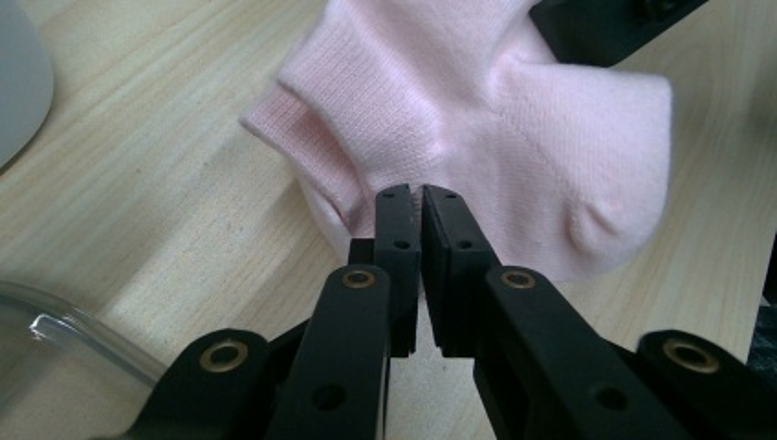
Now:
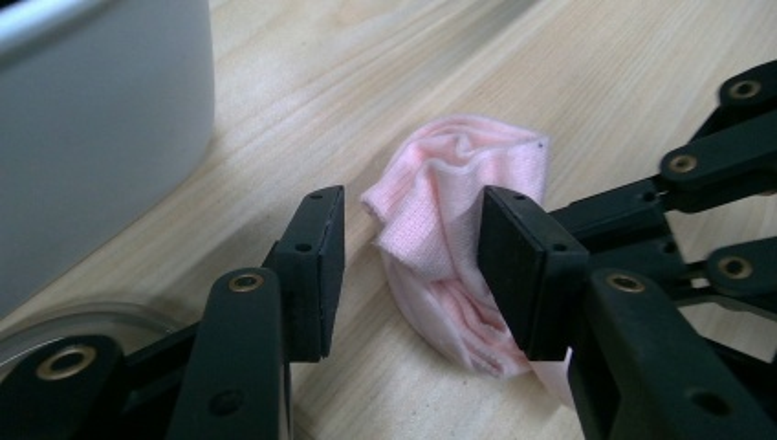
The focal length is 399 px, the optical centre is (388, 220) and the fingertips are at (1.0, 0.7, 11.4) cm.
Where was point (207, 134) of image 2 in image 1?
[50, 90]
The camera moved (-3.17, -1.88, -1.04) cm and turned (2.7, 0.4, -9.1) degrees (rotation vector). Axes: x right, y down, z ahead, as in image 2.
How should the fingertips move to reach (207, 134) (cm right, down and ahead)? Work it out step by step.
Match in image 1: (50, 90)
Lens distortion: small
Corrected for the turn = (50, 90) rotated by (-2.7, -0.4, 9.1) degrees = (74, 59)
Shift in x = 74 - 207 = -133 px
Pixels from centre = 74 - 388 = -314 px
Depth = (focal length * move right - pixels from centre * move ahead) / shift = (399 * (-3.17) - (-314) * (-1.04)) / (-133) = (-1264.83 - 326.56) / (-133) = -1591.39 / (-133) = 12.0 cm
Right of the camera = (x - centre x) * depth / focal length = (207 - 388) * 12.0 / 399 = -5.4 cm
Down from the camera = (y - centre y) * depth / focal length = (134 - 220) * 12.0 / 399 = -2.6 cm
From the fingertips = (right, down, depth) - fingertips = (-5.4, -2.6, 12.0) - (1.0, 0.7, 11.4) = (-6.4, -3.3, 0.6) cm
Between the fingers? no
